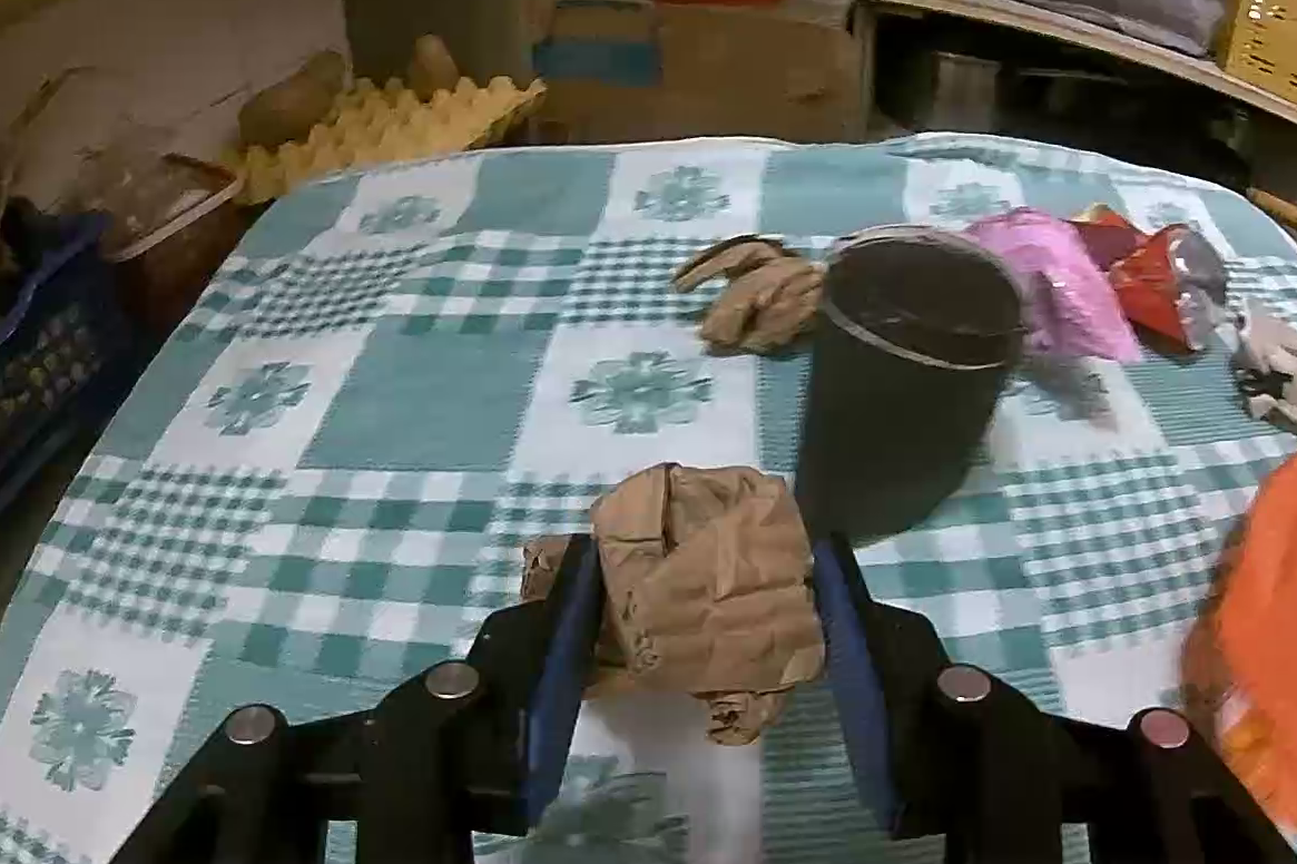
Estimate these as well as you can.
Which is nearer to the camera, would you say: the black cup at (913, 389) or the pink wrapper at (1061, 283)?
The black cup
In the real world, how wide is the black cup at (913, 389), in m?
0.049 m
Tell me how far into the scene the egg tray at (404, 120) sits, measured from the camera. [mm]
611 mm
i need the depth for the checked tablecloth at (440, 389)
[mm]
242 mm
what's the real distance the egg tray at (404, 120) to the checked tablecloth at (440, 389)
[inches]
19.7 in
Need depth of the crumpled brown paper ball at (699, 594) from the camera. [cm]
10.1 cm
